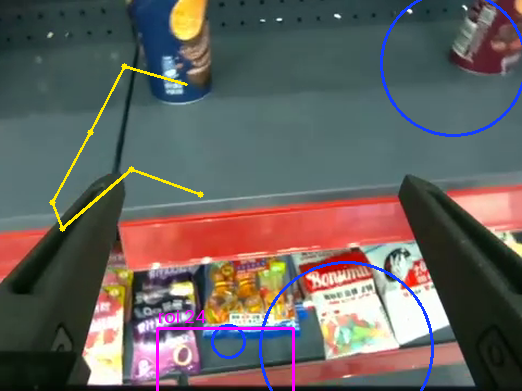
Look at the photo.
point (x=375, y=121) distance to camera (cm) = 33.2
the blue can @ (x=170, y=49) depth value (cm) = 30.9
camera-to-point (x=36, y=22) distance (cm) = 41.4
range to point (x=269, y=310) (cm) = 58.8
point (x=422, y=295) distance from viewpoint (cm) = 62.3
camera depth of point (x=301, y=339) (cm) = 58.6
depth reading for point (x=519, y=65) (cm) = 40.7
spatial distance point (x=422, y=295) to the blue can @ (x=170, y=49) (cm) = 55.9
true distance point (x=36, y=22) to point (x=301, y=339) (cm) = 58.3
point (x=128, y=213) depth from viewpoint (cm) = 25.4
